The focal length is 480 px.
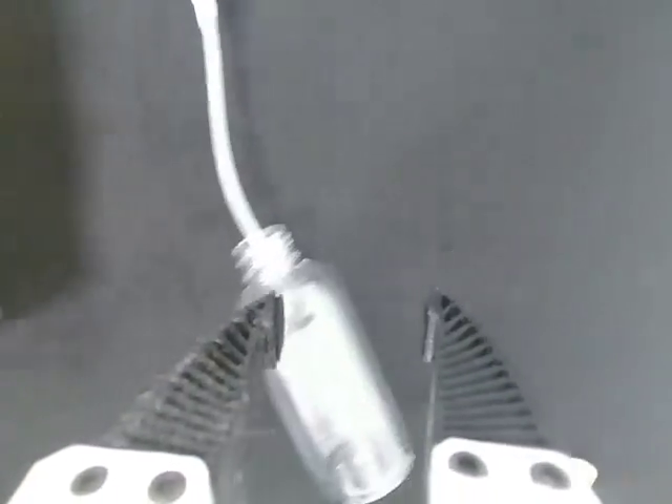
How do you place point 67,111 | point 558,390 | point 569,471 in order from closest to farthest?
point 569,471 < point 67,111 < point 558,390

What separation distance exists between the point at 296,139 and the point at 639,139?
6.10 inches

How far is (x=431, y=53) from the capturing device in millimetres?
187

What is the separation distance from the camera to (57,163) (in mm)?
172

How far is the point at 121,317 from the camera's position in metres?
0.188

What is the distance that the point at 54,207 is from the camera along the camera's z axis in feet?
0.573

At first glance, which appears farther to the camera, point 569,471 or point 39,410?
point 39,410

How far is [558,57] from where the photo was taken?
0.647 ft

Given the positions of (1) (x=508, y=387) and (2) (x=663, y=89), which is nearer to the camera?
(1) (x=508, y=387)

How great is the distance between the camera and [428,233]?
205 millimetres

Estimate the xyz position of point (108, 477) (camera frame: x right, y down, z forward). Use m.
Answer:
(-0.034, 0.036, 0.074)

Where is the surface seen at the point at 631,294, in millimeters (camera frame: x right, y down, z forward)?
(147, 24, 233)

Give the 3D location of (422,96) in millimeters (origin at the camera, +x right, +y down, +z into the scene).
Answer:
(37, -59, 190)

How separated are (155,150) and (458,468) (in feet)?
0.488

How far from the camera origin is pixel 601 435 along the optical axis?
25.2 centimetres

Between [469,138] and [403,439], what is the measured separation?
140 mm

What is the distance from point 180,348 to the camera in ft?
0.643

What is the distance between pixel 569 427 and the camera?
0.246 m

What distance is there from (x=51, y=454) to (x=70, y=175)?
0.116 m

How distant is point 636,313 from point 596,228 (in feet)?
0.174

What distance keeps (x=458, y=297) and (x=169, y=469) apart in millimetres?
163

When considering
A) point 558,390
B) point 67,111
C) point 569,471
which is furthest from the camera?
point 558,390

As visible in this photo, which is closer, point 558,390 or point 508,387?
point 508,387
